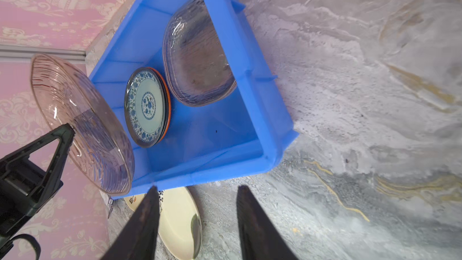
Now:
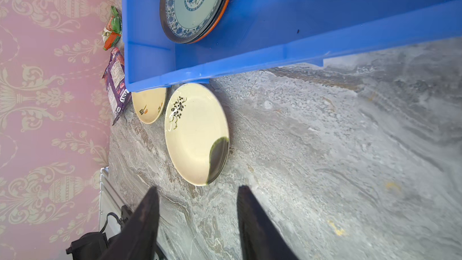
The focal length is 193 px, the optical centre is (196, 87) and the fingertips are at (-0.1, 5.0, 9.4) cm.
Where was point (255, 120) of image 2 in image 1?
[213, 195]
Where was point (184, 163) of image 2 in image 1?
[174, 243]
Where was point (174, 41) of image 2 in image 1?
[141, 146]
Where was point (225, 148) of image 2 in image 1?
[199, 224]
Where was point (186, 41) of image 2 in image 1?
[149, 146]
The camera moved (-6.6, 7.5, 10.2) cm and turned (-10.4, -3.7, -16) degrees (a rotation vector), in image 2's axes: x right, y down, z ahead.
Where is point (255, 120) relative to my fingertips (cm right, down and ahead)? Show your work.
In image 1: (213, 195)
Lens distortion: small
With the camera's turn undone = (213, 195) rotated by (10.4, 3.7, 16) degrees = (200, 156)
Parallax in x = 200 - 255 = -55 px
Pixels from centre = 200 - 196 = 4 px
Depth = (focal length * move right - pixels from centre * move ahead) / parallax = (193 * (-6.6) - 4 * 10.2) / (-55) = (-1273.8 - 40.8) / (-55) = -1314.6 / (-55) = 23.9 cm
Right of the camera: about 7.2 cm
Down from the camera: about 3.8 cm
Offset = (right, down, depth) - fingertips = (7.2, 3.8, 23.9) - (-0.1, 5.0, 9.4) = (7.3, -1.2, 14.5) cm
Would the fingertips close on that exact spot? no
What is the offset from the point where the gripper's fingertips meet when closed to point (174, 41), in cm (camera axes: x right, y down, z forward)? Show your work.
In image 1: (141, 146)
Lens distortion: small, but non-square pixels can throw off triangulation
Depth: about 30.7 cm
Right of the camera: about -3.6 cm
Down from the camera: about -6.8 cm
Offset = (right, down, depth) - fingertips = (-3.6, -6.8, 30.7) - (-0.1, 5.0, 9.4) = (-3.5, -11.8, 21.3) cm
Would the fingertips close on that exact spot? no
